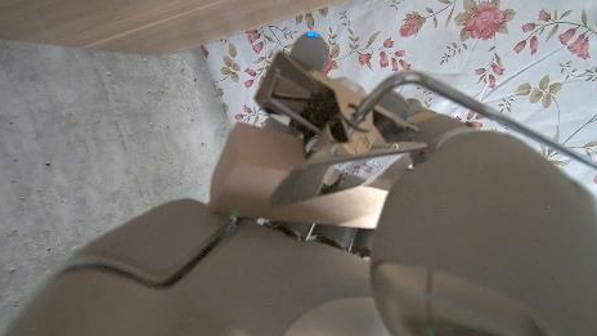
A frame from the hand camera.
| pixel (367, 83) range from camera (mm) | 571 |
| which nearer pixel (138, 187) or pixel (472, 71) | pixel (472, 71) |
| depth of pixel (592, 174) (mm) | 451 |
| pixel (237, 18) depth value (mm) | 512 |
| more distant of pixel (444, 67) / pixel (8, 186) | pixel (444, 67) |
| real distance pixel (138, 187) to pixel (8, 186) (mm) | 176 |
